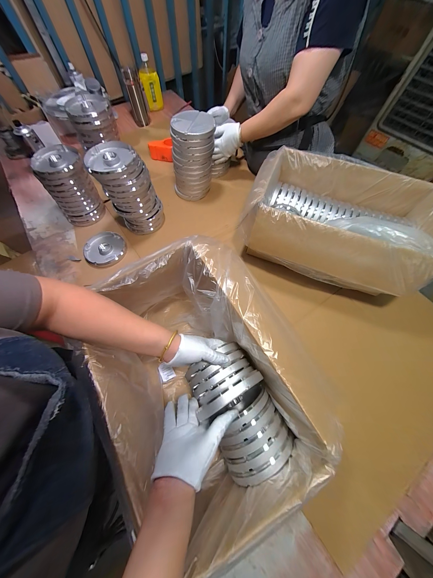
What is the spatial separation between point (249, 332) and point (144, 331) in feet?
0.595

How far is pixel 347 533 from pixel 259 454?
0.253 metres

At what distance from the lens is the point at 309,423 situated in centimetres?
28.2

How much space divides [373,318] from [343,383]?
0.718 ft

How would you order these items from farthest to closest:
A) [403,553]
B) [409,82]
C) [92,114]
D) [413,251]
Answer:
1. [409,82]
2. [403,553]
3. [92,114]
4. [413,251]

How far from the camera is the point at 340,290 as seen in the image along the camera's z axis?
1.950 feet

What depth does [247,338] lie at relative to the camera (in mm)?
340

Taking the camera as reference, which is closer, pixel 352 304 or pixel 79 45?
pixel 352 304

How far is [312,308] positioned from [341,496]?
0.406 m

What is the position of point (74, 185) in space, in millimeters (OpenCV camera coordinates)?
(-442, -321, 586)

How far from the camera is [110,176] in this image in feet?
1.582

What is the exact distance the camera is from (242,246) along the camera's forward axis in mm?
651

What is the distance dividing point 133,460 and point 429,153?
6.562 feet

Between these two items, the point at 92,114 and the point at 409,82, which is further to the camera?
the point at 409,82

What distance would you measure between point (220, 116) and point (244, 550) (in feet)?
3.556

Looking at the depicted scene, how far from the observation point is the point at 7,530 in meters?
0.133

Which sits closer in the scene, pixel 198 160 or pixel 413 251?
pixel 413 251

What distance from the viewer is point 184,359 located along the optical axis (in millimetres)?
339

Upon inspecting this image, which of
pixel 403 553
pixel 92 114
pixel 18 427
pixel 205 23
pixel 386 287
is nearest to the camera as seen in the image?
pixel 18 427

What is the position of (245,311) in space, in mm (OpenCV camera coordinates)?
(52, 40, 340)

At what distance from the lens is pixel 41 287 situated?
0.865 ft

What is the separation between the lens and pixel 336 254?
46.4 centimetres

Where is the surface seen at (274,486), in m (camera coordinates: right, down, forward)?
(0.087, 0.294, 0.282)
